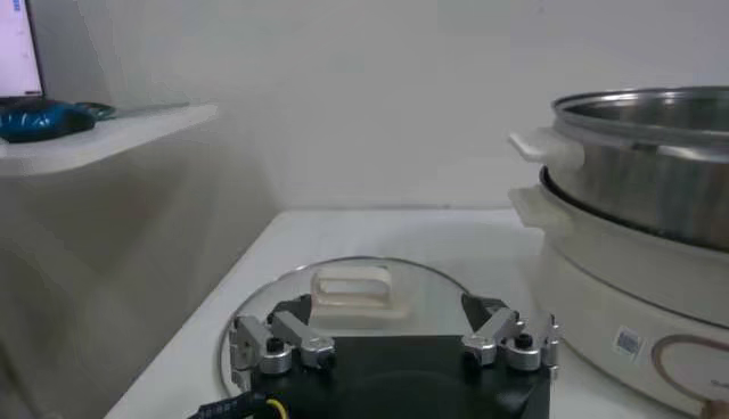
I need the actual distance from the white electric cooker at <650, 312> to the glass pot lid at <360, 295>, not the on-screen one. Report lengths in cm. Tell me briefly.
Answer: approx 24.5 centimetres
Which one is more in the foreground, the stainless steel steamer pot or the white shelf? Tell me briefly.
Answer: The stainless steel steamer pot sits closer.
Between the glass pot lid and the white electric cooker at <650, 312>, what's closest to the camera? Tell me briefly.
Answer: The white electric cooker is nearer the lens.
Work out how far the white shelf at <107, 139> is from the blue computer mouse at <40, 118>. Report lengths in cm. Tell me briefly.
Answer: Around 6.4 centimetres, point to point.
